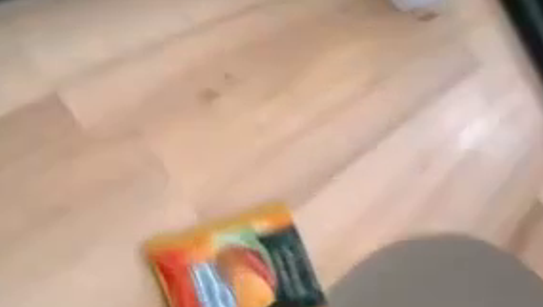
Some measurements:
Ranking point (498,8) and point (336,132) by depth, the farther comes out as point (498,8).
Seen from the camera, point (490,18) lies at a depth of 0.516 m.
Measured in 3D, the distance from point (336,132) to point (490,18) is 0.251 m.
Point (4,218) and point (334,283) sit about 0.149 m from each other.
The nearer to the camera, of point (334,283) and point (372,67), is point (334,283).
